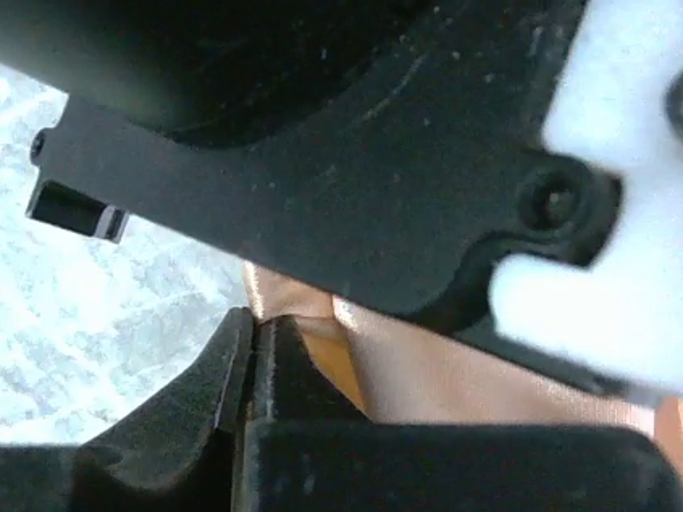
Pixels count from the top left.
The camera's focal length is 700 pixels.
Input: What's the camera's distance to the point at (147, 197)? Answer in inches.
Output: 3.0 in
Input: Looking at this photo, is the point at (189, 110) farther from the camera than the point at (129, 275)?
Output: No
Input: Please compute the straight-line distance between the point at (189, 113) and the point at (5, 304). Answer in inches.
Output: 7.1 in
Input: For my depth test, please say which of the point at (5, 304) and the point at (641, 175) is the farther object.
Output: The point at (5, 304)
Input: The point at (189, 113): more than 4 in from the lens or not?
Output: No
